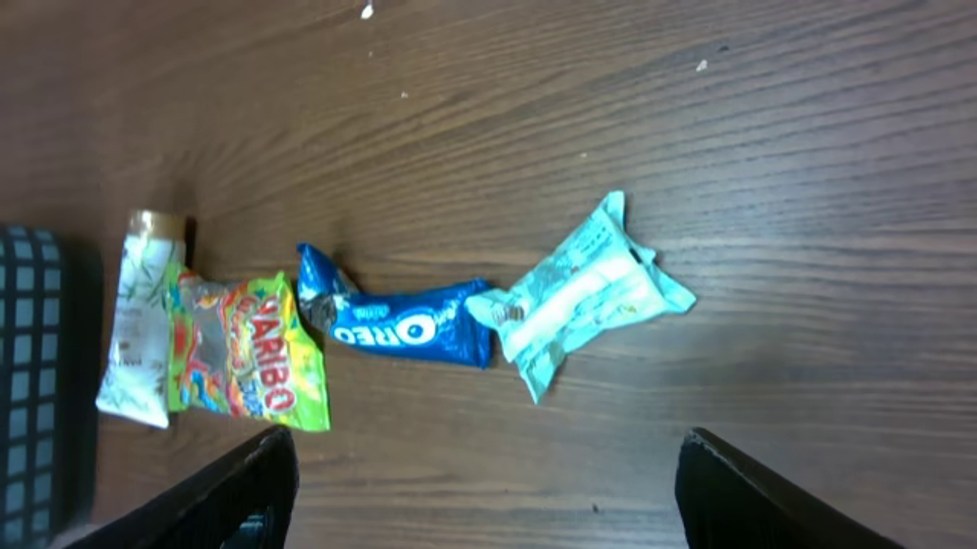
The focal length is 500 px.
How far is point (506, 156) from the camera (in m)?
0.353
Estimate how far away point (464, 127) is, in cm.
36.8
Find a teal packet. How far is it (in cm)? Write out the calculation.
Position in the image: (596, 288)
Edges: (504, 350), (651, 250)
Size in the image = sqrt((651 - 504)^2 + (350 - 250)^2) = 178 px
True size ≈ 10.6 cm
Depth = focal length * true size / size in the image = 500 * 10.6 / 178 = 29.8 cm
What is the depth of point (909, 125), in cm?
25.6
